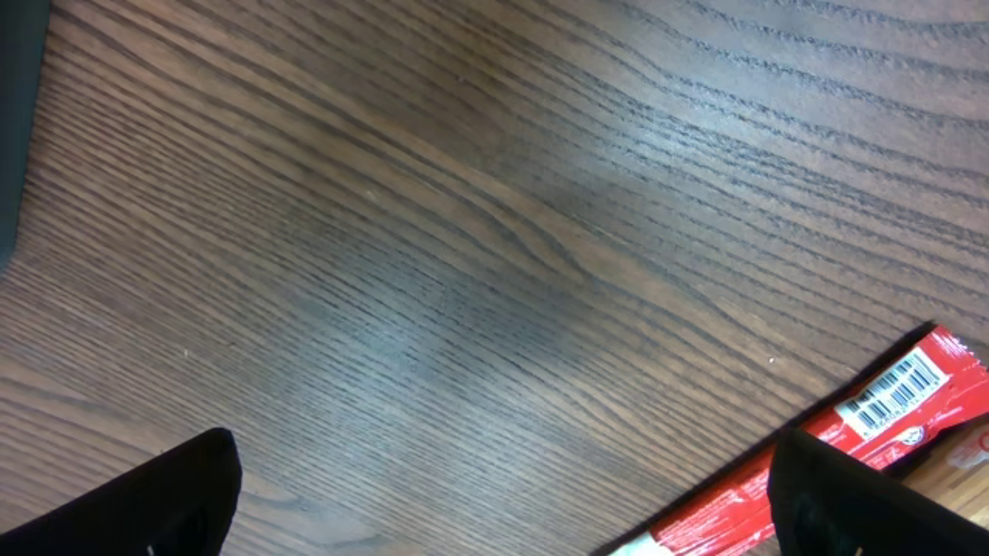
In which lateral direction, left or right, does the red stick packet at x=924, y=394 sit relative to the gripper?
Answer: right
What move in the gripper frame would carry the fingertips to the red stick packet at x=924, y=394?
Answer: 14.6 cm to the right, 3.7 cm down and 6.3 cm forward
